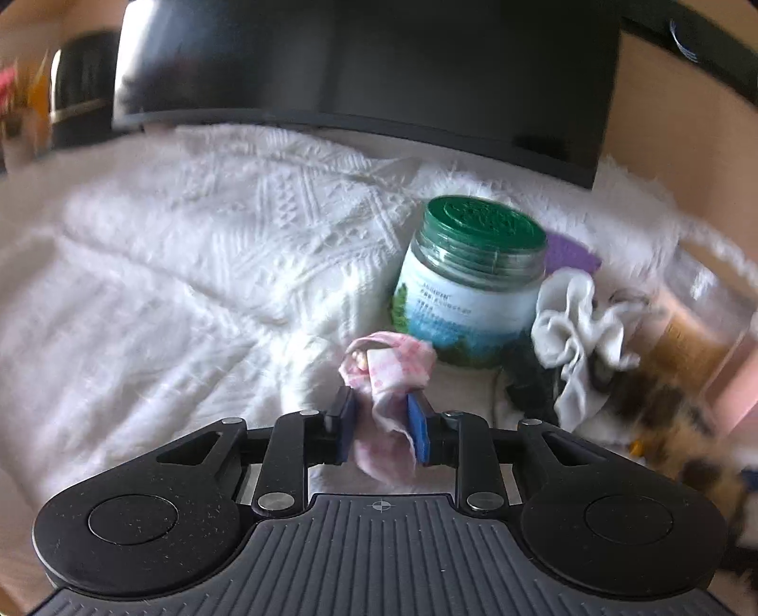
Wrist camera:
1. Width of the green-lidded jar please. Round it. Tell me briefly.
About 7 cm, judging by the image.
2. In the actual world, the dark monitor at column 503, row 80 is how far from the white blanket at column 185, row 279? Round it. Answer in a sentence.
It's about 32 cm.
